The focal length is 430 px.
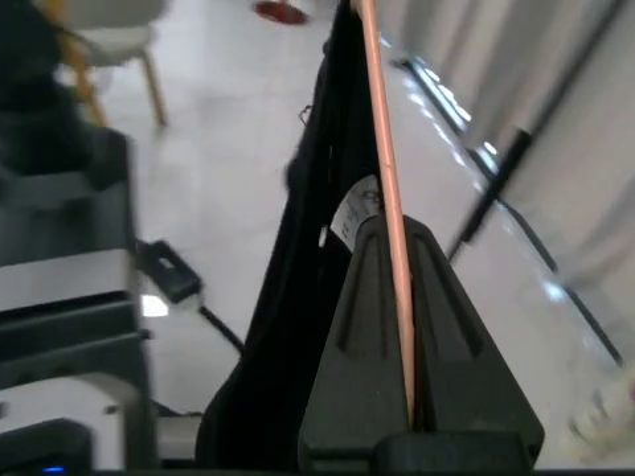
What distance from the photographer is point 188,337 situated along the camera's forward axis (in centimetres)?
118.9

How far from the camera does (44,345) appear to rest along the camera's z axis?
1.245 ft

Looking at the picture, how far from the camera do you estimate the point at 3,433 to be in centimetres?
32.2

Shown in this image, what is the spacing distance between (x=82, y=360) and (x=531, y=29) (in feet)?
6.798

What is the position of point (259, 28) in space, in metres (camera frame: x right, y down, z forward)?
(-0.367, -1.361, 2.819)

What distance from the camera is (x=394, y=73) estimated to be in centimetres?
283.2

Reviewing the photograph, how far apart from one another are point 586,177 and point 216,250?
1.397 m

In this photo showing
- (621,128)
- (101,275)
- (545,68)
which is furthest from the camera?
(545,68)

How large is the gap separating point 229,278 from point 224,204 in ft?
1.141

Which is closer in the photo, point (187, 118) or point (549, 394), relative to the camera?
point (549, 394)

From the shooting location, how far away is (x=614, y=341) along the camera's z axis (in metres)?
1.415

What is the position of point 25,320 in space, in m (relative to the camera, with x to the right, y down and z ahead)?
(-0.243, 0.069, 0.379)

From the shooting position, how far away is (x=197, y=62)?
233.3 cm

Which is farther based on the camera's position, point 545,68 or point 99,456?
point 545,68

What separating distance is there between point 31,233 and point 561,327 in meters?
1.603

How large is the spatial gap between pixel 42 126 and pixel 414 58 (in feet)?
9.338

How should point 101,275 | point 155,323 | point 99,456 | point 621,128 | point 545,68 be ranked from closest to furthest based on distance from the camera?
1. point 99,456
2. point 101,275
3. point 155,323
4. point 621,128
5. point 545,68

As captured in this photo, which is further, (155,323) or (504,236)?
(504,236)

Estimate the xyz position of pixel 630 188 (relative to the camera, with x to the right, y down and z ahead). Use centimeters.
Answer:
(106.7, -17.0, 136.0)

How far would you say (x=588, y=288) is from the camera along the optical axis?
1539mm

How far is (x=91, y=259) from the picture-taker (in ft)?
1.363

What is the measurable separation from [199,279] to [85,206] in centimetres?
82.9

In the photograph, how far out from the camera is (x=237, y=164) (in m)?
1.773
